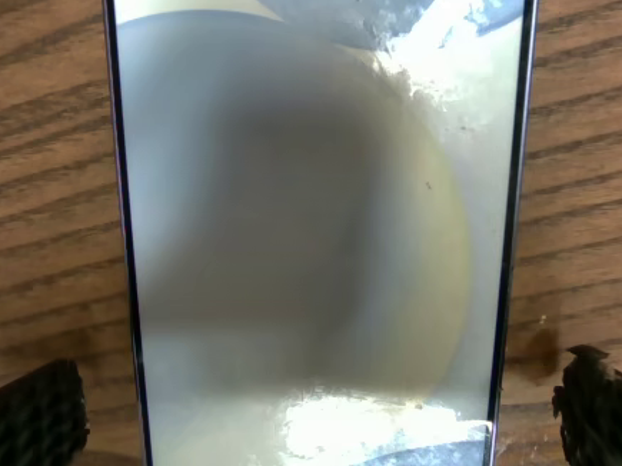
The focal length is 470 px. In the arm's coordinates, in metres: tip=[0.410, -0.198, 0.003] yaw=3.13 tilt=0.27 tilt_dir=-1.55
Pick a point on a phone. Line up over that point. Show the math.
Phone: at (322, 79)
Where the gripper would land: (304, 379)
Error right in the image ≈ 0.003 m
Error up in the image ≈ 0.060 m
Image right, in the arm's axes = (cos(yaw), sin(yaw)) = (cos(3.13), sin(3.13)) = (-1.000, 0.012)
Image up, in the arm's axes = (-sin(yaw), cos(yaw)) = (-0.012, -1.000)
Move = error right × image right + error up × image up = 0.003 × (-1.000, 0.012) + 0.060 × (-0.012, -1.000) = (-0.004, -0.060) m
Target = tip + move = (0.410, -0.198) + (-0.004, -0.060) = (0.406, -0.258) m
Length of the move = √((-0.004)² + (-0.060)²) = 0.060 m
Already lined up (within 0.02 m)? 0.060 ≥ 0.02, so no
